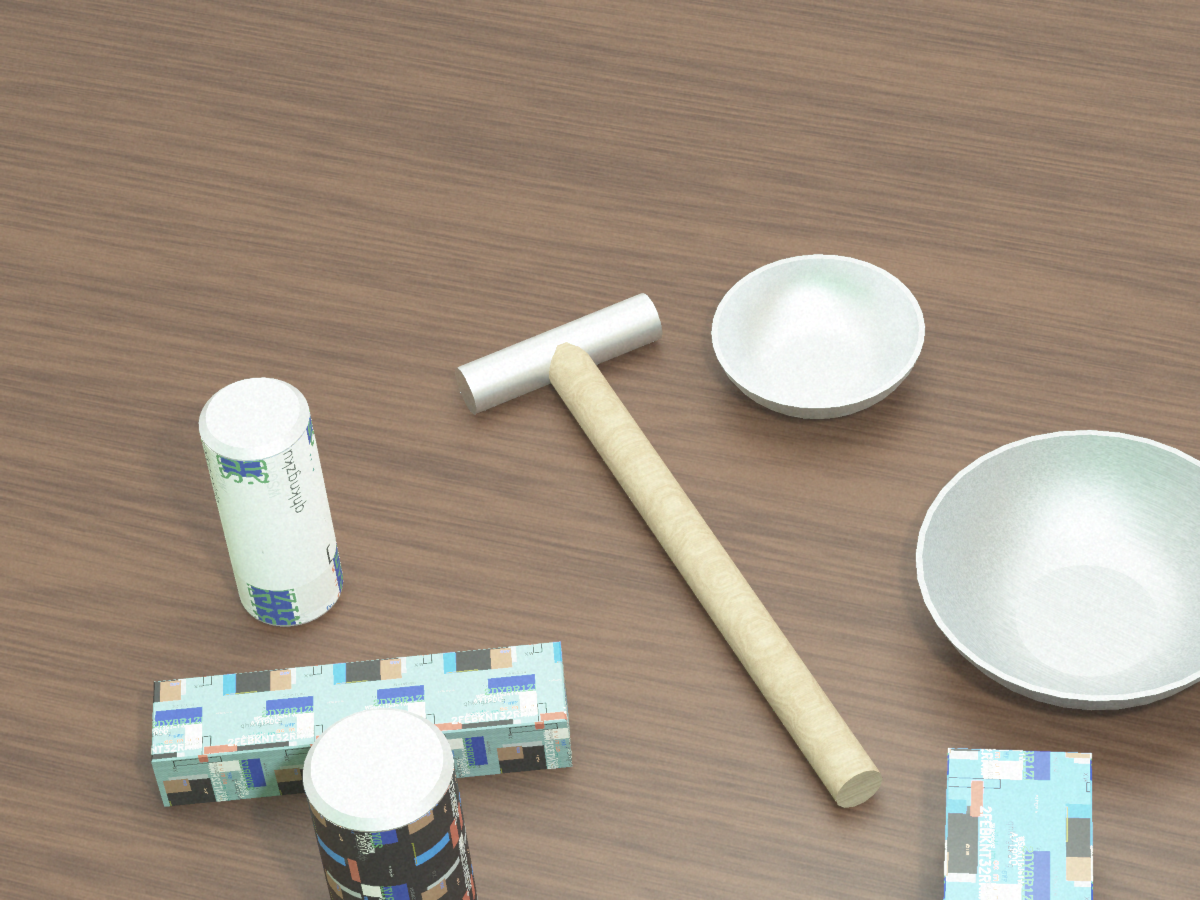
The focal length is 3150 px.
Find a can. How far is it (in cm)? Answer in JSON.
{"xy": [388, 809], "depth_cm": 135.5}
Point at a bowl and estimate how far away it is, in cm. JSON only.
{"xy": [1071, 568], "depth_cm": 156.9}
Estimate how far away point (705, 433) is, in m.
1.65
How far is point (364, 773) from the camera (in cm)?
136.9
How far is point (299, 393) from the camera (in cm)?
150.9
